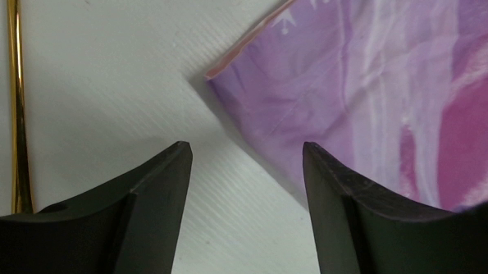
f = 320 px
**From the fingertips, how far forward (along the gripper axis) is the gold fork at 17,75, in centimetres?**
1.1cm.

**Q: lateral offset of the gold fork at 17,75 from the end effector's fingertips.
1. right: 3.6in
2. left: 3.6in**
2

